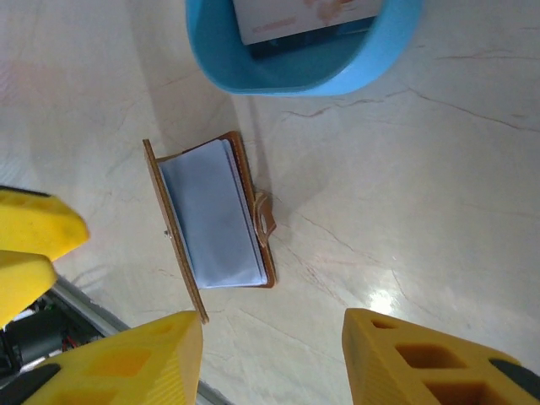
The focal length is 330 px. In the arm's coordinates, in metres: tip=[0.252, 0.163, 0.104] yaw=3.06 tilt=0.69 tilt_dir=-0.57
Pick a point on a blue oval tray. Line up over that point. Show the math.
Blue oval tray: pixel (295, 72)
Spot straight below the gripper: (381, 247)
Gap right in the picture ≈ -0.043 m
Gap up in the picture ≈ 0.090 m
Picture right, in the arm's axes = (cos(yaw), sin(yaw)) = (cos(3.06), sin(3.06)) = (-0.997, 0.082)
Picture up, in the arm's axes = (-sin(yaw), cos(yaw)) = (-0.082, -0.997)
Move = gap right × picture right + gap up × picture up = -0.043 × (-0.997, 0.082) + 0.090 × (-0.082, -0.997) = (0.035, -0.093) m
Goal = tip + move = (0.252, 0.163) + (0.035, -0.093) = (0.287, 0.070) m
Length of the move = √(0.035² + (-0.093)²) = 0.099 m
Already lined up (within 0.02 m)? 0.099 ≥ 0.02, so no
